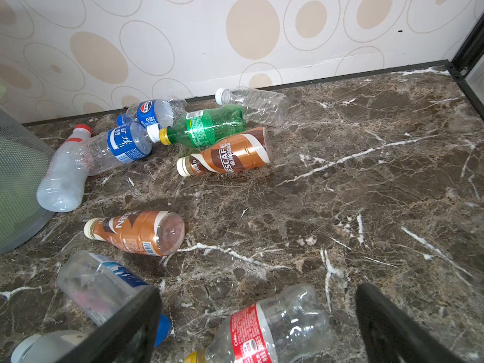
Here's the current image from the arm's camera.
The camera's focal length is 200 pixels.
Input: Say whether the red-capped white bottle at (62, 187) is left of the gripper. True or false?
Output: true
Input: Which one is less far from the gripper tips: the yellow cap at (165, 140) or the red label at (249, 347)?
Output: Among the yellow cap at (165, 140) and the red label at (249, 347), the end effector's fingertips are closer to the red label.
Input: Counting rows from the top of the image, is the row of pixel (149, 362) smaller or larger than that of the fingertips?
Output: The row number is larger for pixel (149, 362).
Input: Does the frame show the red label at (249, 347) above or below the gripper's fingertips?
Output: In the frame, the red label at (249, 347) is below the gripper's fingertips.
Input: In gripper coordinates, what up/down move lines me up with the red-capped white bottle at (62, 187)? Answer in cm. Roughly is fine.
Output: The gripper's vertical error to the red-capped white bottle at (62, 187), expressed in its own frame, is 7 cm down.
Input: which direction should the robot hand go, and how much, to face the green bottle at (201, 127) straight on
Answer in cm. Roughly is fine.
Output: Relative to where the gripper currently aims, the green bottle at (201, 127) lies 9 cm to the left and 0 cm up.
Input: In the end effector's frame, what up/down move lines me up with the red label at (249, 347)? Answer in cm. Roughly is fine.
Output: The up/down move of the end effector in its own frame that lines it up with the red label at (249, 347) is 14 cm down.
